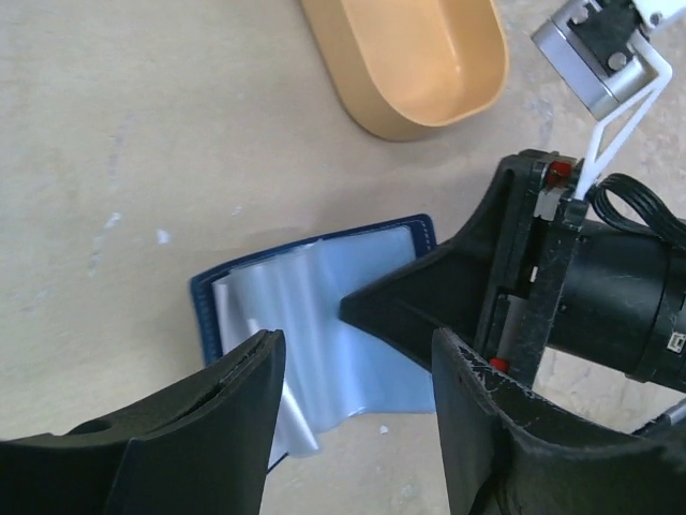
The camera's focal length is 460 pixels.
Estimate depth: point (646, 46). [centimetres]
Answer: 14.0 cm
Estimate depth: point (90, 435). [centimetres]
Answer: 6.6 cm
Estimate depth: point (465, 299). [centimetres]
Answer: 19.3 cm
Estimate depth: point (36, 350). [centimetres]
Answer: 20.2 cm
